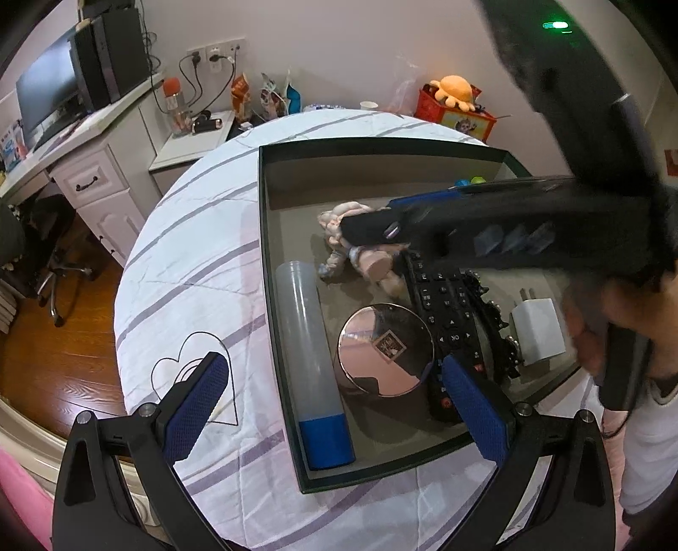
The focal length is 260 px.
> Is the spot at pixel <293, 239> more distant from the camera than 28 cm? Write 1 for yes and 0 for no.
0
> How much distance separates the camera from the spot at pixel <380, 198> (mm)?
239 mm
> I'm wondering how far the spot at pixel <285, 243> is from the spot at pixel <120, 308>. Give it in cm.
15.9 cm
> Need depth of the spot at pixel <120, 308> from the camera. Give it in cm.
16.9 cm
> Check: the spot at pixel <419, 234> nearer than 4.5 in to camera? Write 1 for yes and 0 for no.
1
